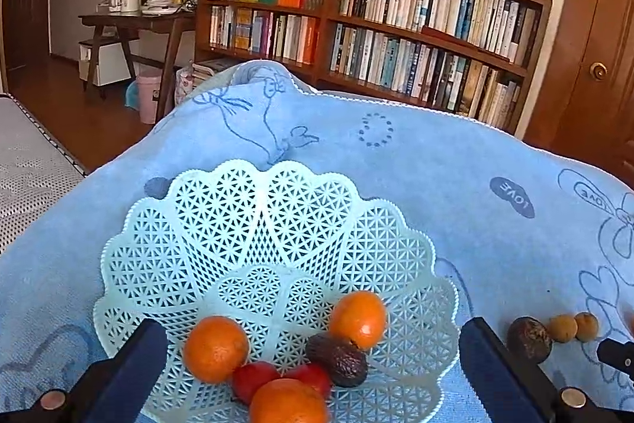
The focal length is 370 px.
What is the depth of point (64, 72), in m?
3.03
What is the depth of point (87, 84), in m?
2.46
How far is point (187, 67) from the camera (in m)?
1.82
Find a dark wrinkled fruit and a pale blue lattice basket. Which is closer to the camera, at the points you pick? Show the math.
Dark wrinkled fruit: at (342, 361), depth ≈ 19.0 cm
Pale blue lattice basket: at (267, 236), depth ≈ 28.0 cm
Compare the depths: 19.0 < 28.0
Closer: dark wrinkled fruit
